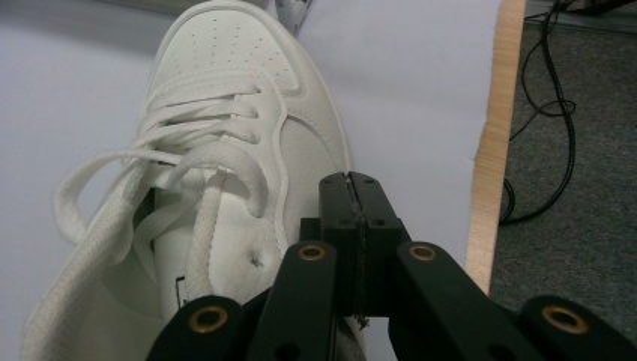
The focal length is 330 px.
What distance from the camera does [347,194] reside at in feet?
0.321

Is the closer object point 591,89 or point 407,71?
point 407,71

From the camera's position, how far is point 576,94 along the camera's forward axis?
96.6cm

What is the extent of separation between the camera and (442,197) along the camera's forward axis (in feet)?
0.589

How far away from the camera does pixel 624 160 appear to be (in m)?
0.879

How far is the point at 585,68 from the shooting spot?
3.260 ft

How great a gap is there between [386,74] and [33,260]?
0.797 feet

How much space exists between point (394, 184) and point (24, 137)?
0.252 meters

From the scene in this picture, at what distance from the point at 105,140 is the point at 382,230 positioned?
0.213 m

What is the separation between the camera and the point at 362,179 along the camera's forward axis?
0.112m

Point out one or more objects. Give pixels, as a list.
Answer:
- sneaker (226, 173)

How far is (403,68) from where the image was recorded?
0.705 feet

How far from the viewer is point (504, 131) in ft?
0.629

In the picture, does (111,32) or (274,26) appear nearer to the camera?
(274,26)

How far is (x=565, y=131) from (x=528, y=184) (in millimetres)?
206

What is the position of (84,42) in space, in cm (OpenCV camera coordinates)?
(-18.3, -10.8, 25.5)

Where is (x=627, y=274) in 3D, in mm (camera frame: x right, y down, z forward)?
(742, 226, 779)

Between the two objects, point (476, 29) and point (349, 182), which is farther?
point (476, 29)
